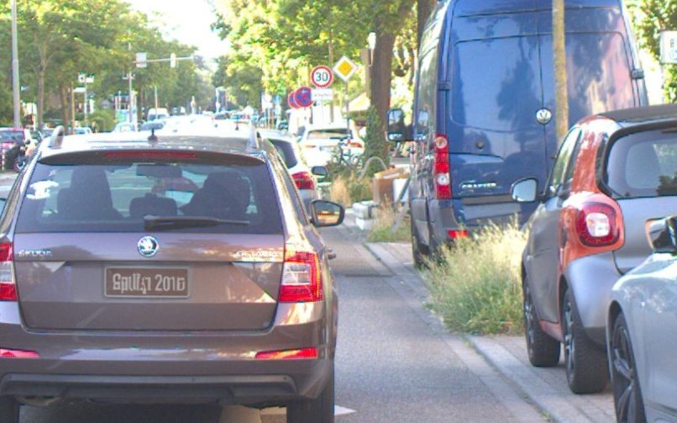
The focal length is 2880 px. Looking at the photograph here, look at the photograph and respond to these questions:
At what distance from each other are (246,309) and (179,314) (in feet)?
0.96

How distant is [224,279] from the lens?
40.6 ft

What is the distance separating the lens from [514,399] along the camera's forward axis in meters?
16.3

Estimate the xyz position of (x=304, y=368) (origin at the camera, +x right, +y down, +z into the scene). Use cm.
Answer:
(-15, 67, 1240)

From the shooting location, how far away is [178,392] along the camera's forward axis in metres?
12.3

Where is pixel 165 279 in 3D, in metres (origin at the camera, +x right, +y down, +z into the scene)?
(-0.74, 0.29, 12.35)

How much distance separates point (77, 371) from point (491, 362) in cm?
680

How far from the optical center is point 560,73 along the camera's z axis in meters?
25.0

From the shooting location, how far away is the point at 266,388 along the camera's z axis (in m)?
12.3

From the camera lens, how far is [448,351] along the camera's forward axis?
19648 millimetres

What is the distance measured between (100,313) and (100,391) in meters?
0.33

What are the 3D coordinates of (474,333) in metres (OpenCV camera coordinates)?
(1.00, 0.89, 21.18)

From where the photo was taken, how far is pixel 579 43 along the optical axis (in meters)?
22.0

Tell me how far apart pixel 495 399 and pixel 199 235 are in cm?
423

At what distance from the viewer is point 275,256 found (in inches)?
489

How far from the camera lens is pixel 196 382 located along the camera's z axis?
12334 millimetres

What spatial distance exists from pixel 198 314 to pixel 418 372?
18.9 ft
